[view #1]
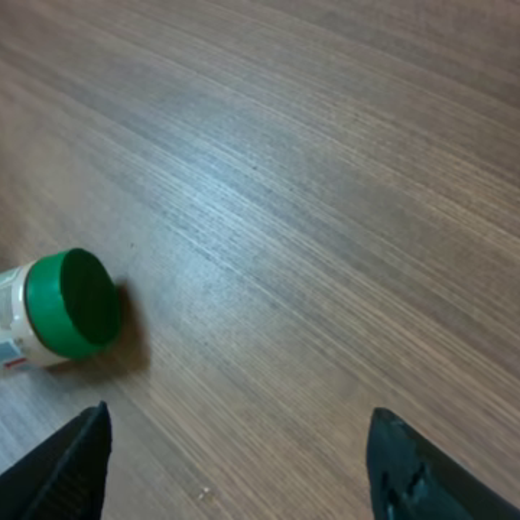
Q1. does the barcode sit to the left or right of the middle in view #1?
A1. left

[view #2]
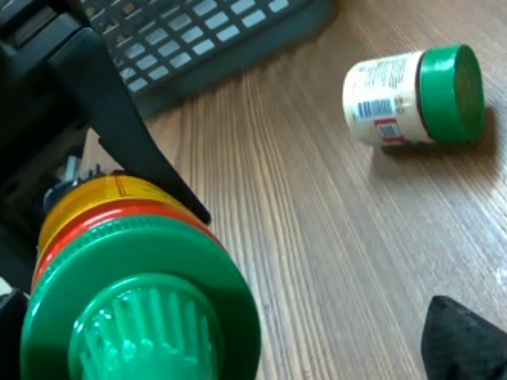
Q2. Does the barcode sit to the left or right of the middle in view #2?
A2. right

